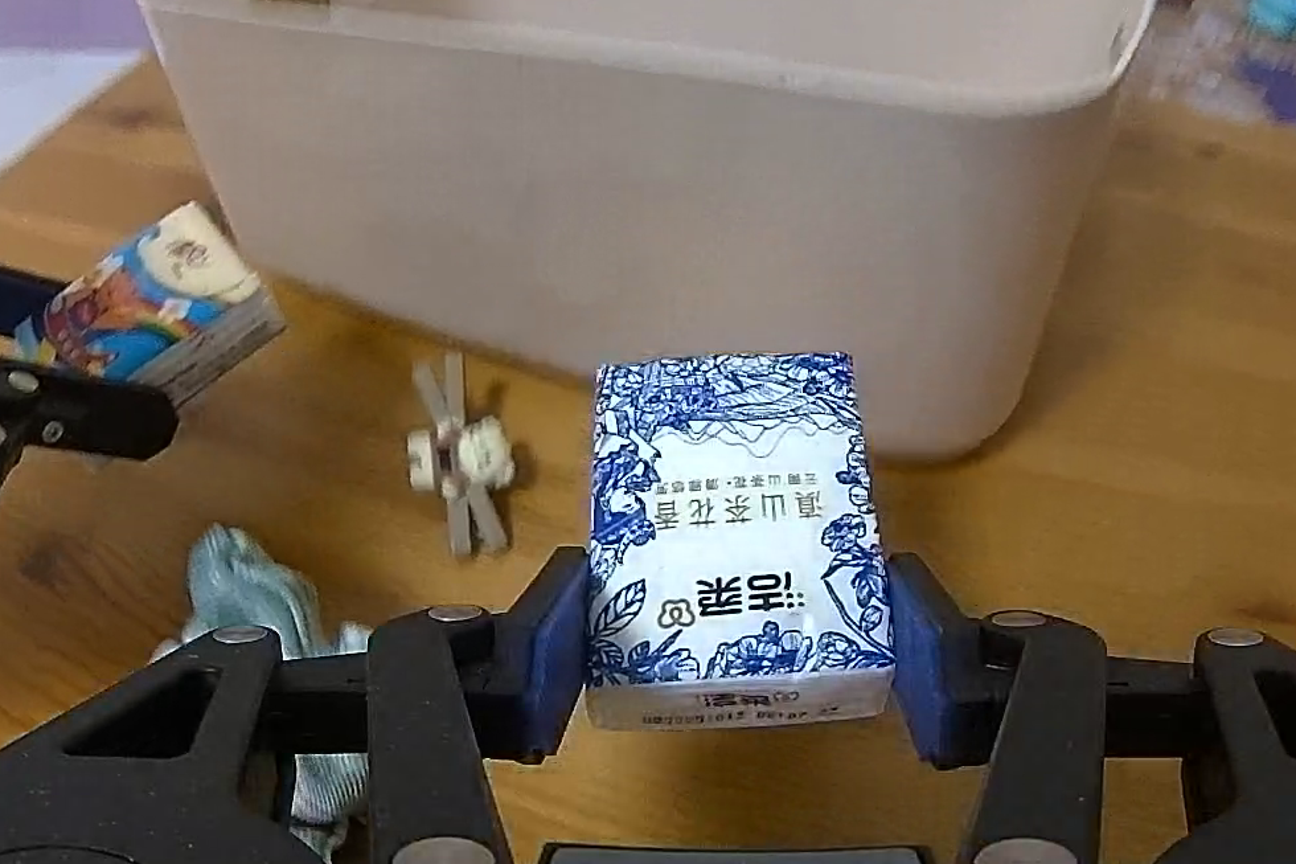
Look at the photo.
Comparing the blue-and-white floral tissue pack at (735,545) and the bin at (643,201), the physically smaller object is the blue-and-white floral tissue pack.
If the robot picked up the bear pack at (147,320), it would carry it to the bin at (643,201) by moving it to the right in the frame.
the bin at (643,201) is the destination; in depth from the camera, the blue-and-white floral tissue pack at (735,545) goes farther
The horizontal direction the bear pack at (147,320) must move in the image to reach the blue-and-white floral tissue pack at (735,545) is right.
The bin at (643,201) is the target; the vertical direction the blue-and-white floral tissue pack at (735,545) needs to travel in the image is up.
